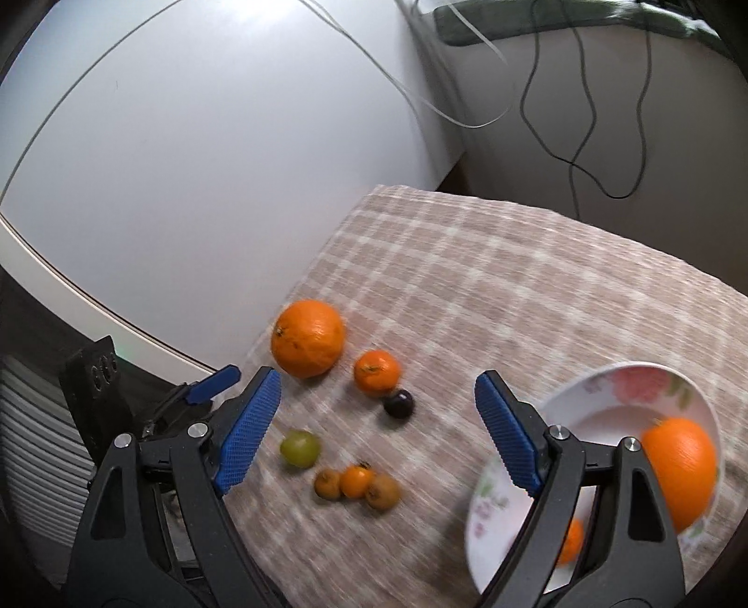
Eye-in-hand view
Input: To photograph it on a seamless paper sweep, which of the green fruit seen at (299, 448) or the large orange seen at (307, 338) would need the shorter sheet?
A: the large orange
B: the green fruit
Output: B
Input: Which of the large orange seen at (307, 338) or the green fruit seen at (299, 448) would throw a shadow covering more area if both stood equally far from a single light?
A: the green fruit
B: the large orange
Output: B
